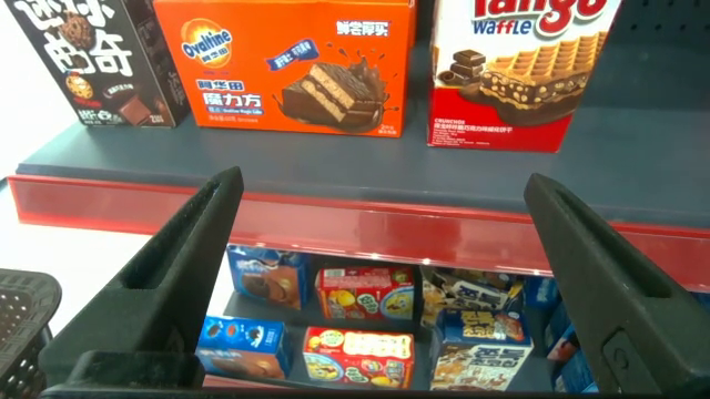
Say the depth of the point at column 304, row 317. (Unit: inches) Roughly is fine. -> Maybe 24 in.
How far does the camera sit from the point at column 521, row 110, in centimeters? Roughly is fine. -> 25 cm.
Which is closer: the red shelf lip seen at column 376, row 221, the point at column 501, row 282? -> The red shelf lip seen at column 376, row 221 is nearer the lens.
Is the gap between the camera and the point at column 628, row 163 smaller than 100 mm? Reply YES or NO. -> NO
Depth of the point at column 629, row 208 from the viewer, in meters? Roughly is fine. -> 0.22 m, roughly.
